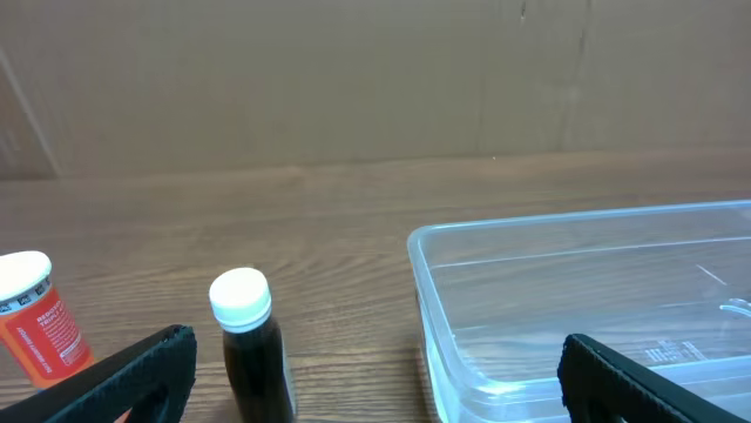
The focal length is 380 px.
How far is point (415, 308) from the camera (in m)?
0.337
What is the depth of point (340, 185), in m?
0.551
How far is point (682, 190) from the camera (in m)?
0.515
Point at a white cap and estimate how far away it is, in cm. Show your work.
Pixel: (238, 291)
Edge pixels: (213, 307), (269, 293)
Apparent size = √((269 - 213)² + (307 - 293)²) = 58 px
Physical size ≈ 2.8 cm
Depth = focal length · physical size / apparent size = 380 · 2.8 / 58 = 18.3 cm
